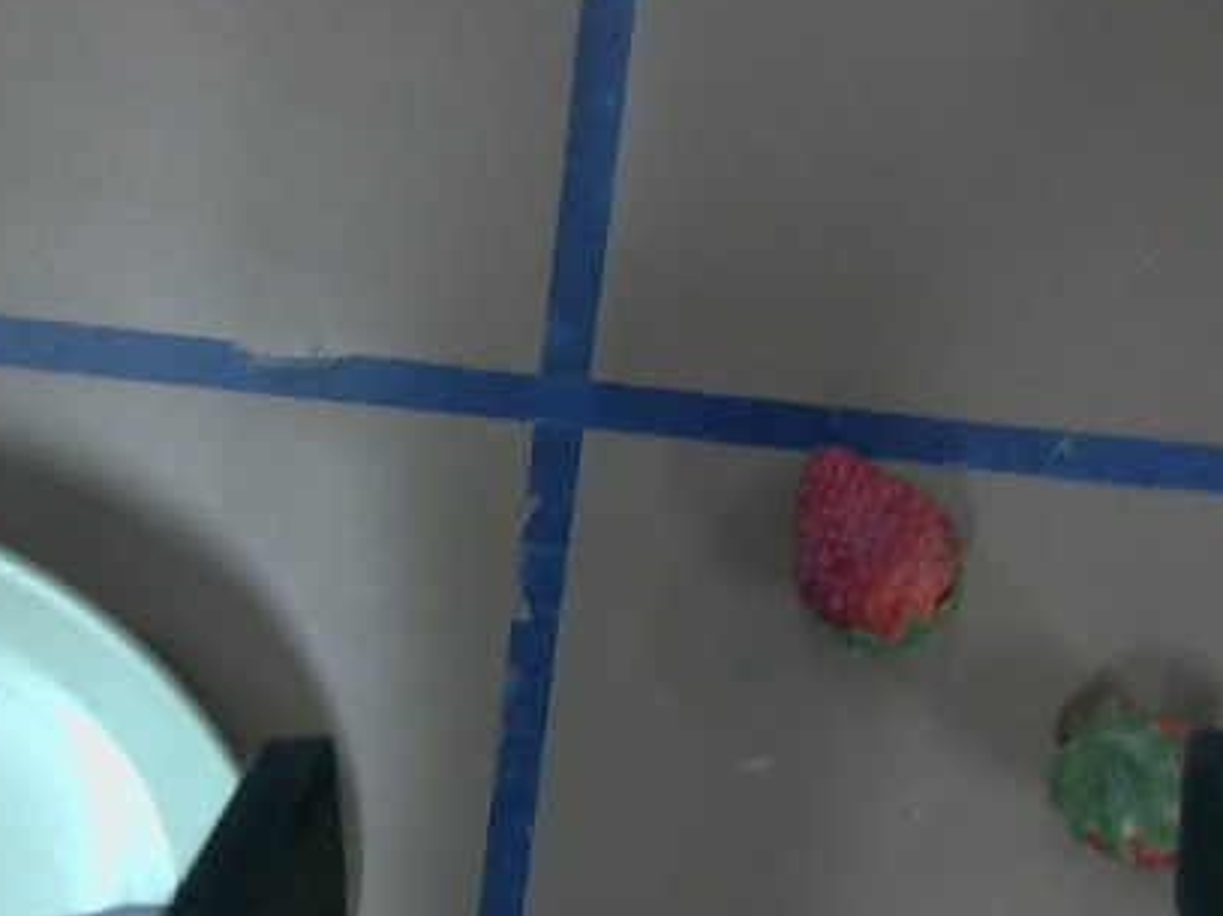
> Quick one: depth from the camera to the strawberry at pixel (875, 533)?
Its depth is about 25.7 centimeters.
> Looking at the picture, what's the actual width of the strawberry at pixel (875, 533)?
Around 3.3 centimeters across.
